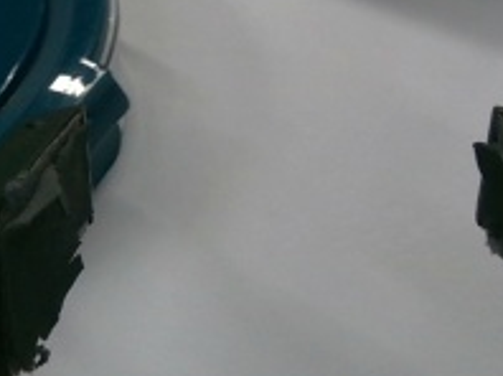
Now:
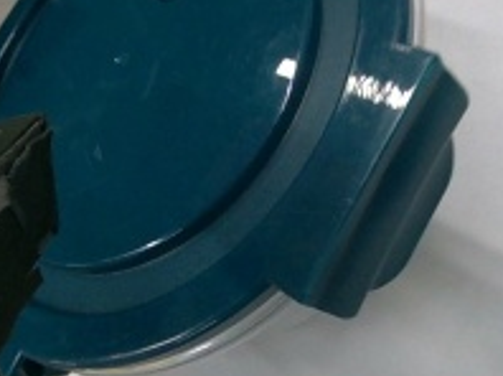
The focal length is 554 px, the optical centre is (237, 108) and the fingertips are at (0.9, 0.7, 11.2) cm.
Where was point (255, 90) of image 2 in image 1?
out of view
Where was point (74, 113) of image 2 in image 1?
out of view
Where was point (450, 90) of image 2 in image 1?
[117, 95]
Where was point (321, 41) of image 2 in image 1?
[41, 50]
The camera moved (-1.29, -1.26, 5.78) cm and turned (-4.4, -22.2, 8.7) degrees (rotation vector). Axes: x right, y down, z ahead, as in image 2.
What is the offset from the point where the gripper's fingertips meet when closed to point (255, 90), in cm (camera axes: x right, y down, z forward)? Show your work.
Match in image 1: out of view, so can't triangulate
Depth: about 11.7 cm
Right of the camera = (x - centre x) * depth / focal length = (255 - 237) * 11.7 / 554 = 0.4 cm
Down from the camera = (y - centre y) * depth / focal length = (90 - 108) * 11.7 / 554 = -0.4 cm
From the fingertips = (right, down, depth) - fingertips = (0.4, -0.4, 11.7) - (0.9, 0.7, 11.2) = (-0.5, -1.1, 0.5) cm
Is that point where the fingertips would close? maybe
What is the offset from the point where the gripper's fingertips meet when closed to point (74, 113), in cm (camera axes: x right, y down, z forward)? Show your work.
Match in image 1: out of view, so can't triangulate
Depth: about 14.7 cm
Right of the camera = (x - centre x) * depth / focal length = (74 - 237) * 14.7 / 554 = -4.3 cm
Down from the camera = (y - centre y) * depth / focal length = (113 - 108) * 14.7 / 554 = 0.1 cm
From the fingertips = (right, down, depth) - fingertips = (-4.3, 0.1, 14.7) - (0.9, 0.7, 11.2) = (-5.2, -0.6, 3.5) cm
Is that point where the fingertips would close? no
